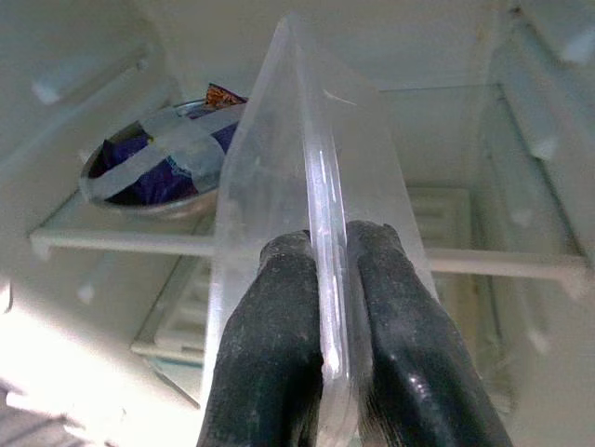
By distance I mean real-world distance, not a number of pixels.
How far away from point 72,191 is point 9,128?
6.4 centimetres

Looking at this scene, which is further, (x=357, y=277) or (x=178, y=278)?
(x=178, y=278)

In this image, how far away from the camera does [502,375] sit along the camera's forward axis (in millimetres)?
292

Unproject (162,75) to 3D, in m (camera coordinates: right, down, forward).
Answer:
(-0.152, -0.162, 0.420)

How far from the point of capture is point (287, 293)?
0.062m

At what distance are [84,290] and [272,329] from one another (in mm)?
347

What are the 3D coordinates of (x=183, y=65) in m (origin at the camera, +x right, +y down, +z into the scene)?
(-0.130, -0.176, 0.428)

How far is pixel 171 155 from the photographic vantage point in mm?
278

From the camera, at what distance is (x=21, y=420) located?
0.988ft

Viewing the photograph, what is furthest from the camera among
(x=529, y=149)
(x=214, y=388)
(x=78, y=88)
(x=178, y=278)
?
(x=178, y=278)

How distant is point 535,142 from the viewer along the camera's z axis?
0.244 metres

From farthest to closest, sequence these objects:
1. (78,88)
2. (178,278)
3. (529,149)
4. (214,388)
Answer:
(178,278)
(78,88)
(529,149)
(214,388)

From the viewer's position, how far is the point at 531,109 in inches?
9.95

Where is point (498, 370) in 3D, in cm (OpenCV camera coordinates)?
(16.1, 12.0, 29.6)

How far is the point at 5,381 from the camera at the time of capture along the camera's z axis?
0.285 metres

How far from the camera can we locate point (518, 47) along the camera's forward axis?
0.286 metres

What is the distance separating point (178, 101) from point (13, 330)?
290 millimetres

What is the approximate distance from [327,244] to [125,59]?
1.259ft

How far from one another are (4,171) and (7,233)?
0.045 meters

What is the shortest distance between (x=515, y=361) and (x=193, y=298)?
0.306m

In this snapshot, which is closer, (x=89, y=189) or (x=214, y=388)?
(x=214, y=388)

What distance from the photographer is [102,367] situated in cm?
36.7

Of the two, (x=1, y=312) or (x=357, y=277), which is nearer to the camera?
(x=357, y=277)
